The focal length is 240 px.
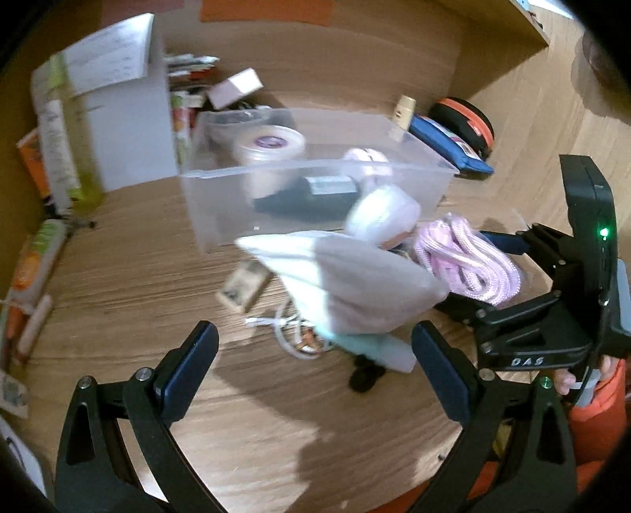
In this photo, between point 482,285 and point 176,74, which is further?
point 176,74

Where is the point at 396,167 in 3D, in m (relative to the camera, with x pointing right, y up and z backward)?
(0.067, 0.072, -0.185)

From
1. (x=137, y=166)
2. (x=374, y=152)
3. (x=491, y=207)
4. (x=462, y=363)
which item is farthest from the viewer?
(x=491, y=207)

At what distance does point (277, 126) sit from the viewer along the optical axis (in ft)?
0.701

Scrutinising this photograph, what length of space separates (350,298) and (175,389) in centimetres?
9.0

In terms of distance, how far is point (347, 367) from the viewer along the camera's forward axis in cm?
14.3

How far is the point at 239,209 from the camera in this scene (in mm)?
170

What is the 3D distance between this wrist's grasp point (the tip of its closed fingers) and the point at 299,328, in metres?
0.033

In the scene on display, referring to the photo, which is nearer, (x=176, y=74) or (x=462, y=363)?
(x=462, y=363)

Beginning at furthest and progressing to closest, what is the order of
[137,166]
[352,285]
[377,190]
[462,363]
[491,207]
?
[491,207] > [137,166] > [377,190] > [352,285] > [462,363]

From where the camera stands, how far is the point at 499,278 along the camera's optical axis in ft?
0.470

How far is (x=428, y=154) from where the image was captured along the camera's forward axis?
9.57 inches

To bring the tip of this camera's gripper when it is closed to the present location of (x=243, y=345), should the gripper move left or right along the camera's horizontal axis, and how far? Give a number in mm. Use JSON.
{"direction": "left", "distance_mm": 46}

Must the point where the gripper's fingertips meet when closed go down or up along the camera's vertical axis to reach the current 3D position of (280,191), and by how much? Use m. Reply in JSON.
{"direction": "up", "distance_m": 0.081}

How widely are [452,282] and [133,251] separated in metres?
0.277

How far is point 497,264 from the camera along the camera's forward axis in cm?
15.3

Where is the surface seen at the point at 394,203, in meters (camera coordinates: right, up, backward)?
(0.061, 0.039, -0.175)

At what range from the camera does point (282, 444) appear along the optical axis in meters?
0.105

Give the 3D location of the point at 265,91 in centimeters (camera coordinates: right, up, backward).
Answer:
(-8.3, 27.2, -33.2)

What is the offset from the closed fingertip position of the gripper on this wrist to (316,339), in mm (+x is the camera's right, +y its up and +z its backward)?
(1, -22, -24)

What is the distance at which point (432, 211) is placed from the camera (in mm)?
257

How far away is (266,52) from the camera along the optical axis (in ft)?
0.916

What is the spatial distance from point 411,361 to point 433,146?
0.396 metres

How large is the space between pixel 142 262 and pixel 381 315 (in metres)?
0.194

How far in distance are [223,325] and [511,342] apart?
0.595 ft

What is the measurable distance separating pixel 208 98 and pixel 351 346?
338 mm
